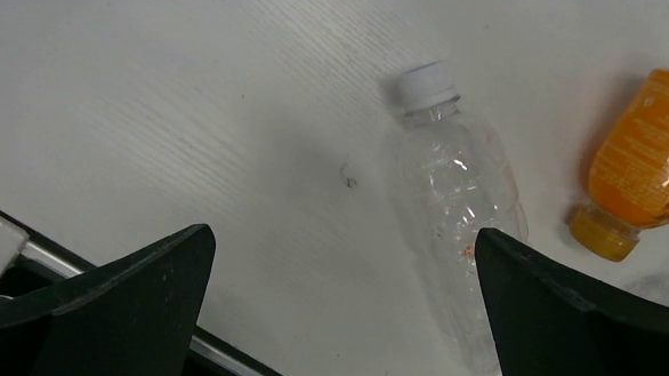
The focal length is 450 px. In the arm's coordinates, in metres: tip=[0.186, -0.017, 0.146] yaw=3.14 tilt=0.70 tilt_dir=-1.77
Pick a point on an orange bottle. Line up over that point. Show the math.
Orange bottle: pixel (666, 151)
Going straight down, the gripper lands at: (318, 169)
Offset right in the picture ≈ 0.188 m
Offset up in the picture ≈ 0.016 m
Picture right, in the arm's axes = (cos(yaw), sin(yaw)) = (cos(3.14), sin(3.14)) = (-1.000, 0.002)
Picture up, in the arm's axes = (-sin(yaw), cos(yaw)) = (-0.002, -1.000)
Move = offset right * picture right + offset up * picture up = 0.188 * (-1.000, 0.002) + 0.016 * (-0.002, -1.000) = (-0.188, -0.016) m
Target = tip + move = (0.186, -0.017) + (-0.188, -0.016) = (-0.002, -0.033) m
Distance to move = sqrt((-0.188)^2 + (-0.016)^2) = 0.189 m
Lined up before the move (within 0.02 m)? 0.189 >= 0.02, so no
